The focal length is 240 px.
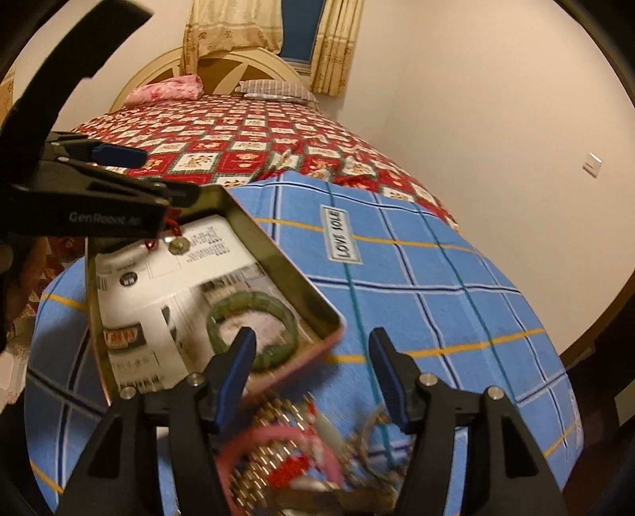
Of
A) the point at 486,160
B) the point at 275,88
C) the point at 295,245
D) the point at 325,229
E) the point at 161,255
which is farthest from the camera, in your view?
the point at 275,88

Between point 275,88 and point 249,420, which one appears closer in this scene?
point 249,420

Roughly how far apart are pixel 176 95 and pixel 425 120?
5.975ft

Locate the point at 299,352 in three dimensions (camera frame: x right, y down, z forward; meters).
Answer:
(-0.008, 0.060, 0.171)

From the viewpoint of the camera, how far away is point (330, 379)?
166 mm

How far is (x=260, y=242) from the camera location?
216mm

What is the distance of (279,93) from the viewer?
1437 millimetres

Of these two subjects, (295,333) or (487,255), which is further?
(487,255)

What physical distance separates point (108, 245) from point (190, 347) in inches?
5.72

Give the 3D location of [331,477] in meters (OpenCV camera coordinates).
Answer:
(0.013, 0.123, 0.105)

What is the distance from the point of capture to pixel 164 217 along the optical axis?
98 millimetres

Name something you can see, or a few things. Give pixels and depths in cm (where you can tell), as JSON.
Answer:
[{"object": "gold tin tray", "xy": [278, 254], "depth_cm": 19.1}, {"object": "blue plaid cloth", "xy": [437, 286], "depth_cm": 25.8}, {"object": "green bangle", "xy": [254, 314]}]

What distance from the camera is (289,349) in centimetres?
16.6

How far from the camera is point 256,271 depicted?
22.0 centimetres

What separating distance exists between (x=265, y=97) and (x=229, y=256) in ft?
5.722

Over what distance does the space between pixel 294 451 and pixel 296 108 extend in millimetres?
1606

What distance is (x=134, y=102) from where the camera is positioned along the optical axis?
1056mm

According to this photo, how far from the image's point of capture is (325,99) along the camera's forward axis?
6.115ft
